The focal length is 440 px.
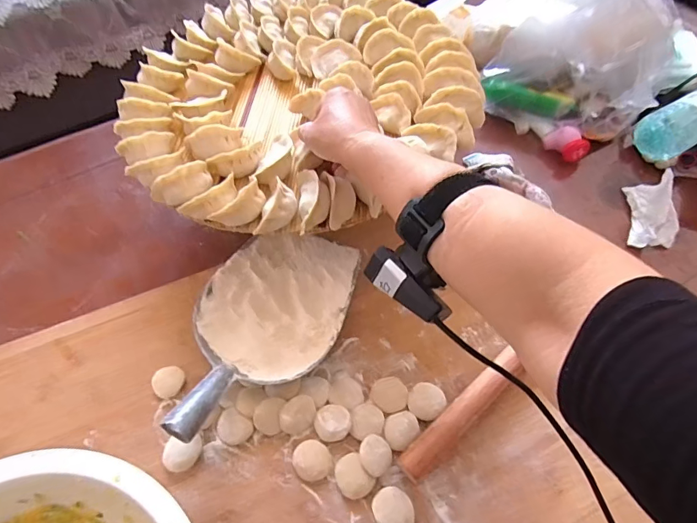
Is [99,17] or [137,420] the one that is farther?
[99,17]

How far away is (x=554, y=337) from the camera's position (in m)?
0.239

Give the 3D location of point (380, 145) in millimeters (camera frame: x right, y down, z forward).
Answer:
(24, -92, 345)

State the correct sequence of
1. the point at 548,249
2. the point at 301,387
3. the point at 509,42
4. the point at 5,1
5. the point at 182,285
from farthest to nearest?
the point at 5,1, the point at 509,42, the point at 182,285, the point at 301,387, the point at 548,249

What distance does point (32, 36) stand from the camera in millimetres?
1017

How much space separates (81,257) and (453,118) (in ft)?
1.646

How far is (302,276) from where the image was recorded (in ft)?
1.657

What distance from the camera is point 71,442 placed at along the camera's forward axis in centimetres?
42.7

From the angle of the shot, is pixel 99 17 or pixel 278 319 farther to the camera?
pixel 99 17

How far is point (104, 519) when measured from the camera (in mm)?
365

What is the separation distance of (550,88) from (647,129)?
0.455 feet

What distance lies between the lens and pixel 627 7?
0.518 metres

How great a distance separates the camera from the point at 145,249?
1.879ft

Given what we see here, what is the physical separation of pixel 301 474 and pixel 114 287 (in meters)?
0.326

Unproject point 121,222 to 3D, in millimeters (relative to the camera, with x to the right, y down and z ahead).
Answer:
(-318, -55, 602)

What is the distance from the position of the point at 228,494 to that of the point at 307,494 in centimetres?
7.4

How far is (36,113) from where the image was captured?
1149 mm

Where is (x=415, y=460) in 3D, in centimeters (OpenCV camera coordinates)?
(5.8, 17.5, 39.9)

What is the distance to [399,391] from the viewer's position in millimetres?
453

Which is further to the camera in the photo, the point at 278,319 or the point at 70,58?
the point at 70,58

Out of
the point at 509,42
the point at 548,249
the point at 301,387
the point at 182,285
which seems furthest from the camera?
the point at 509,42

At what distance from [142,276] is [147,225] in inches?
3.31

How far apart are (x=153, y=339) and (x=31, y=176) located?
38.0 centimetres
